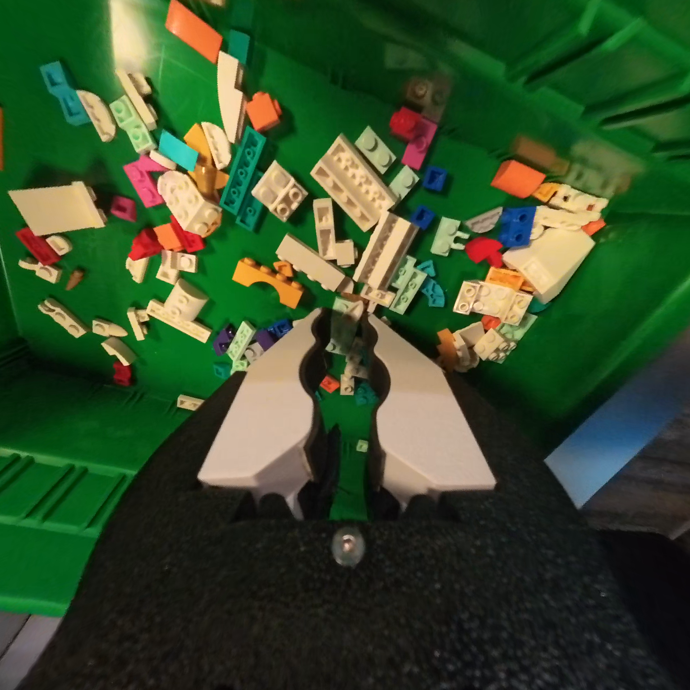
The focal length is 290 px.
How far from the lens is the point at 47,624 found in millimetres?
1640

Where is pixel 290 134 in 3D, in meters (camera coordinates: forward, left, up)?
(0.116, 0.022, 0.084)

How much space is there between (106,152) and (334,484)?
0.173 meters

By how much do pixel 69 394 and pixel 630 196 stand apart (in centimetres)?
28.4

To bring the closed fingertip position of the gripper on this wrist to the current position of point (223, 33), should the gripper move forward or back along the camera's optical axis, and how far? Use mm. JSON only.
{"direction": "back", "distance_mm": 52}

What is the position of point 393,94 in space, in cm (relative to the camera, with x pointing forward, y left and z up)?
(10.1, -1.7, 8.8)

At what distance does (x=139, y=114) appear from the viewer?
10.9 cm

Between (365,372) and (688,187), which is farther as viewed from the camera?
(365,372)

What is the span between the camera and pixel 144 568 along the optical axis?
0.163 feet

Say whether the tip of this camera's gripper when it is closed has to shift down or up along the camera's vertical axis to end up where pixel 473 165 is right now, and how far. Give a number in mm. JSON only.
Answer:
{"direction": "up", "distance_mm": 60}

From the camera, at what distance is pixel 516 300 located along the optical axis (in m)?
0.138

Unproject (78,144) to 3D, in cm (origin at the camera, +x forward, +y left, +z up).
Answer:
(11.7, 10.8, 8.1)

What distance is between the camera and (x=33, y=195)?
112 mm

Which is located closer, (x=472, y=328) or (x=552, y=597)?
(x=552, y=597)

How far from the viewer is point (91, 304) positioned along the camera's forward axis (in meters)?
0.152

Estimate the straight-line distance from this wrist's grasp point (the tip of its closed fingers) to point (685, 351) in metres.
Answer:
0.203

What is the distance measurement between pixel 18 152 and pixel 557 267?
0.233m

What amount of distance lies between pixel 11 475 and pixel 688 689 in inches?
49.84

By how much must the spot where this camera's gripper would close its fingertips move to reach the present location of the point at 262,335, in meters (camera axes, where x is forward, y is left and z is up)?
(0.000, 0.043, -0.010)

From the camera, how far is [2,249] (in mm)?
137

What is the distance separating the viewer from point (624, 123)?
0.070 meters

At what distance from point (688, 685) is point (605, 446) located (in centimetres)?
99.0

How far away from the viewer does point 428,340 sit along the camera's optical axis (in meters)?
0.165

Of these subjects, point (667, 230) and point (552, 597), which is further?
point (667, 230)

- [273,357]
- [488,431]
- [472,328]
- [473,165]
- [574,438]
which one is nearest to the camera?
[488,431]

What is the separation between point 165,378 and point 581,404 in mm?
218

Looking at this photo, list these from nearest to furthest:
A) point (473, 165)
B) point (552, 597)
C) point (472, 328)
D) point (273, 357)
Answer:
point (552, 597) → point (273, 357) → point (473, 165) → point (472, 328)
